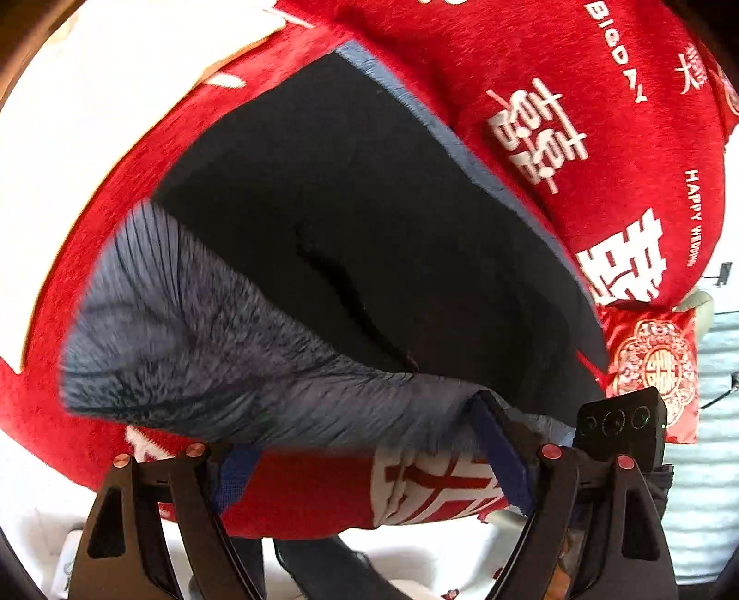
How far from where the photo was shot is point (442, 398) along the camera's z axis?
0.417 feet

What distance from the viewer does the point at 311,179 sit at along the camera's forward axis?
150 mm

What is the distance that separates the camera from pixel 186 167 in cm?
10.7

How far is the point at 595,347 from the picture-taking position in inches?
18.71

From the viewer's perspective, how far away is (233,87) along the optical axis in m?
0.13

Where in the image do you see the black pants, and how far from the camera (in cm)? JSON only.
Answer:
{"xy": [370, 222], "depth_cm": 17.6}

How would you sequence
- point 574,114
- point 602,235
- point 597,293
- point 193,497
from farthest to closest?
point 597,293, point 602,235, point 574,114, point 193,497

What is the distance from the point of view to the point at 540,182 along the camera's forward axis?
0.36 m

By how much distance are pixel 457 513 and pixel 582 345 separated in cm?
36.9

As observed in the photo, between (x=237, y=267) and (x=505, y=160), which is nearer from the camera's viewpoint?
(x=237, y=267)

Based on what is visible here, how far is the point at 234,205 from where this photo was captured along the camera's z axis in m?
0.12

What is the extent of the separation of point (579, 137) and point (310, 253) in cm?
44.6

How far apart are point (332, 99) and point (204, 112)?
9.6cm

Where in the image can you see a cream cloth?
(93,162)

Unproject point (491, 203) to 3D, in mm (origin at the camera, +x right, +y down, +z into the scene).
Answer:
(146, -133, 305)

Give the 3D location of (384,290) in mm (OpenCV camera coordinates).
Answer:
(8, -14, 174)

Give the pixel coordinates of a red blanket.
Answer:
[601, 116]

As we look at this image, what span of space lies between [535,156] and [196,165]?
0.43m

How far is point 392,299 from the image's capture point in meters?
0.18

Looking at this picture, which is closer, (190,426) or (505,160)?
(190,426)
